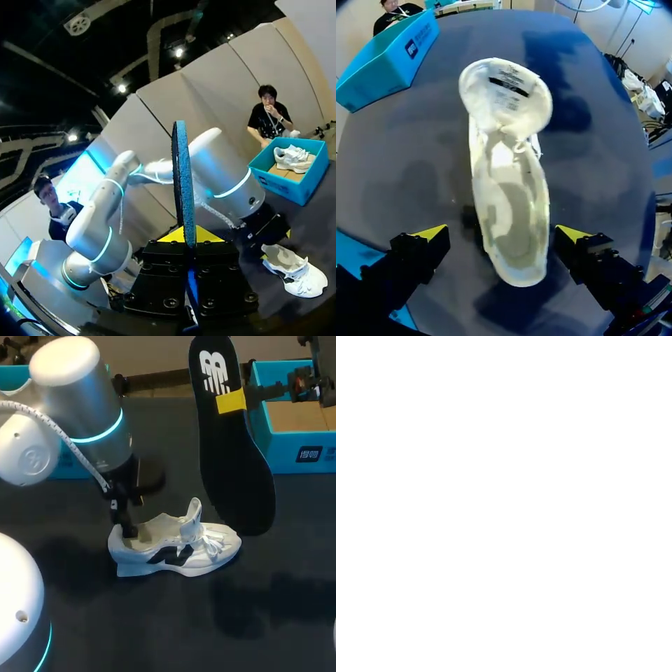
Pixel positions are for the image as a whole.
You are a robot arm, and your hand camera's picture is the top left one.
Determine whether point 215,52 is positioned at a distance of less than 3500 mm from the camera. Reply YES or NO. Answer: YES
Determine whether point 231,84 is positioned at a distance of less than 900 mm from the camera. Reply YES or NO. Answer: NO
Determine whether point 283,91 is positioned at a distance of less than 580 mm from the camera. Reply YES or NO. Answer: NO
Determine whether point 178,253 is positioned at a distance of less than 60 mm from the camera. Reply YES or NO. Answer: NO
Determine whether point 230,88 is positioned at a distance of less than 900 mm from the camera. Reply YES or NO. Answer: NO
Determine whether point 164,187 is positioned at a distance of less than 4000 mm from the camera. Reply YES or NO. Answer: YES
